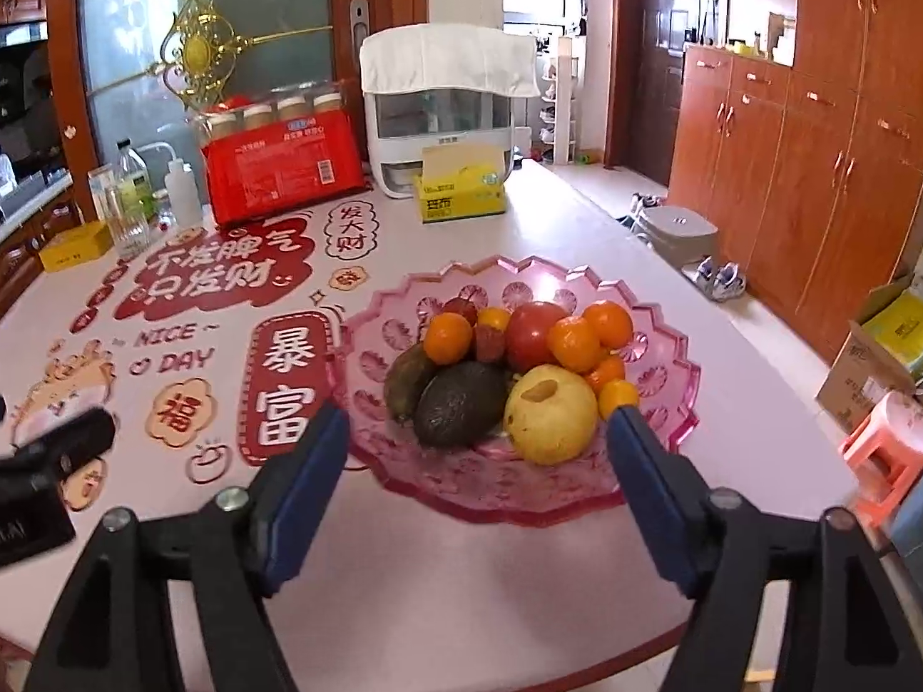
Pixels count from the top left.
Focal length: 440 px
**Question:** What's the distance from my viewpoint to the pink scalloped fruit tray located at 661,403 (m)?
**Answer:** Its depth is about 0.292 meters.

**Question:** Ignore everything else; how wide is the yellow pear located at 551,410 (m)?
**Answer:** About 0.066 meters.

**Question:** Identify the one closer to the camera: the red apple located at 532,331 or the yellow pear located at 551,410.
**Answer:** Pretty sure it's the yellow pear.

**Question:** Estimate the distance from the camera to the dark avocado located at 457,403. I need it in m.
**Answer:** It's roughly 0.299 meters from the lens.

